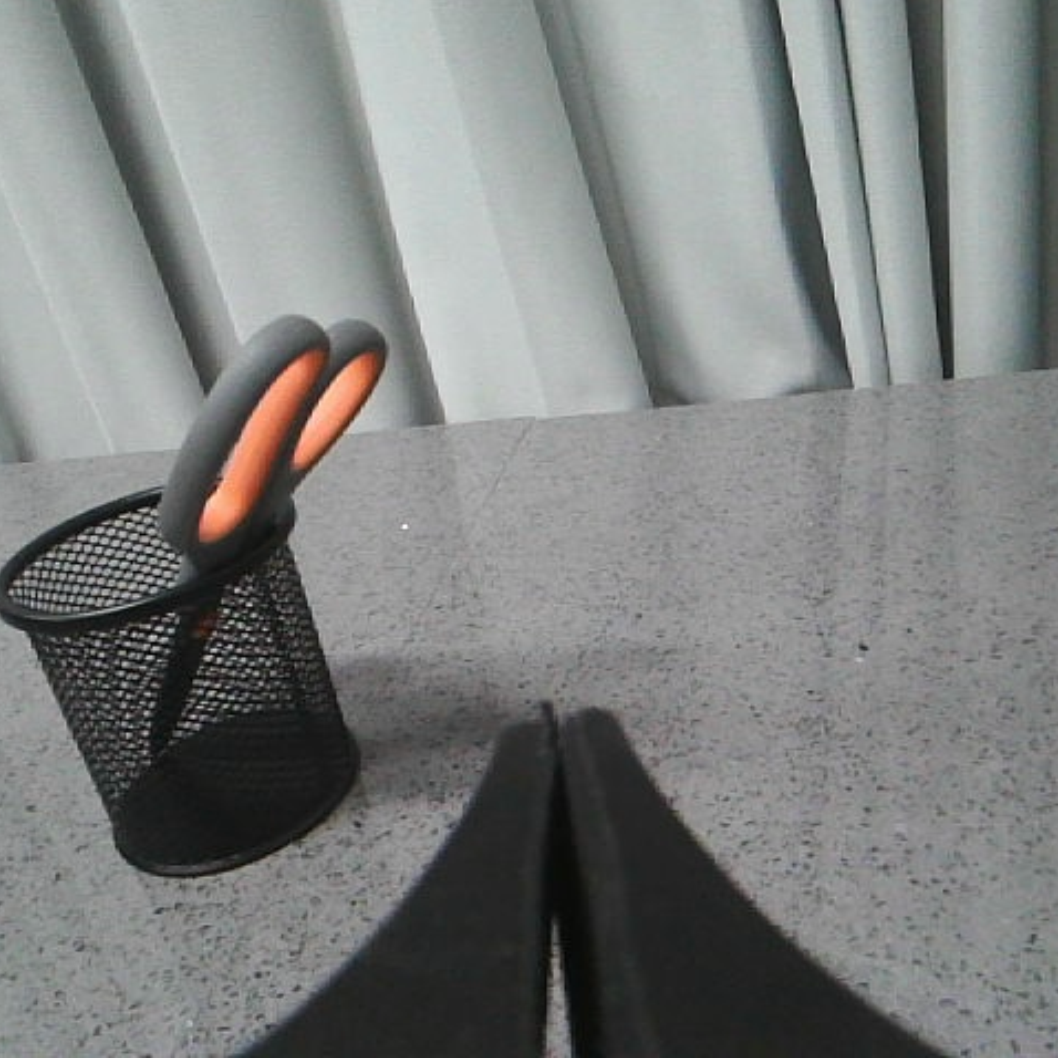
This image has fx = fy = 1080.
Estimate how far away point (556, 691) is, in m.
0.39
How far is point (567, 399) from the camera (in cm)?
64.8
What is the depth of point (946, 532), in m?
0.44
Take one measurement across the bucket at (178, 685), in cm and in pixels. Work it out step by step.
Real size ≈ 12.5 cm
Opposite edges: (115, 501), (287, 844)
Size in pixels = √((287 − 115)² + (844 − 501)²) = 384 px
